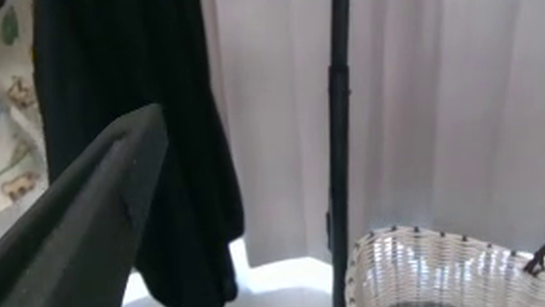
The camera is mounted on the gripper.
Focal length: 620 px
Can you tell if pixel (104, 89) is more than 0.39 m away from the camera? Answer: yep
I want to know how far pixel (392, 206) is from pixel (242, 181). Report lengths in m. Round it. Digits only. Answer: 0.3
Would you say pixel (480, 286) is behind pixel (403, 66), depth-wise, from the camera's view? Answer: nope
distance from camera to pixel (242, 181) (m)? Round it. Digits only. Answer: 1.3
Tell me the distance from the viewpoint to pixel (471, 135). Report lengths in m. Round it. Digits only. Answer: 1.2
I'd like to know the distance between pixel (471, 135) and pixel (104, 89). Report lengths in m. Round it. Digits only. Answer: 0.8
What's the straight distance from pixel (403, 66) over to pixel (480, 286) (m)? Round it. Digits only. Answer: 0.4
